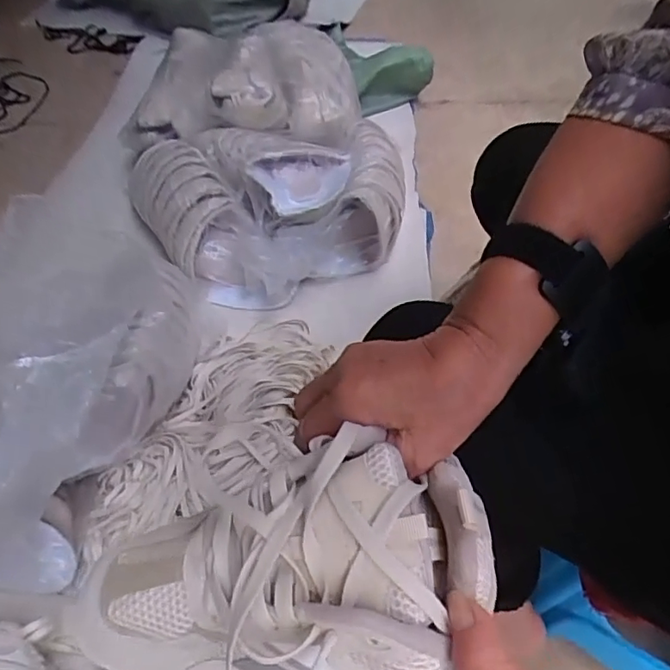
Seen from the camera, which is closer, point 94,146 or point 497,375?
point 497,375

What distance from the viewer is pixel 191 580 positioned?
0.270 meters

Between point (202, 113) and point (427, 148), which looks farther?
point (427, 148)

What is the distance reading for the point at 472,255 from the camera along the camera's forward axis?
3.588ft

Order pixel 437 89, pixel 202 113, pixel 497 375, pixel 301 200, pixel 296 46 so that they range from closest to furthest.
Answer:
pixel 497 375
pixel 301 200
pixel 202 113
pixel 296 46
pixel 437 89

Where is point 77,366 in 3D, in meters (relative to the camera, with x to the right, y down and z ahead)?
(-0.247, 0.030, 0.528)

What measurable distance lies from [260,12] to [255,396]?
163.7cm

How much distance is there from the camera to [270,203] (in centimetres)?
92.3

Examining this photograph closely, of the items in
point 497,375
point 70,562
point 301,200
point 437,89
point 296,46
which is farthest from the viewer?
point 437,89

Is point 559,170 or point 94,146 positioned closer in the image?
point 559,170

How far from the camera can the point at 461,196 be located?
1.218 meters

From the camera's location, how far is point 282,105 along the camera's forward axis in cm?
116.0

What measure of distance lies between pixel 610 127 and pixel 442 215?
919 mm

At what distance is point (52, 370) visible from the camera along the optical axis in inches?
20.38

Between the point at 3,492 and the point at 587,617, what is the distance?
60.9 cm

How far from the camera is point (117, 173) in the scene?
121.6 cm

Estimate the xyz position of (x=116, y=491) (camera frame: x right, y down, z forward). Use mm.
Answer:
(-281, 201, 707)

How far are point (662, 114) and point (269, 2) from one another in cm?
200.0

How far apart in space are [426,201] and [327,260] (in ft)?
1.086

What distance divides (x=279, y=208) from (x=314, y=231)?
0.069 meters

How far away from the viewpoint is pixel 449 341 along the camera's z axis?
0.932 ft

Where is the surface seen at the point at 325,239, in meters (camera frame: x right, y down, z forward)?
(-0.017, -0.164, 0.946)

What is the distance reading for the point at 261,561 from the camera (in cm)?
24.0
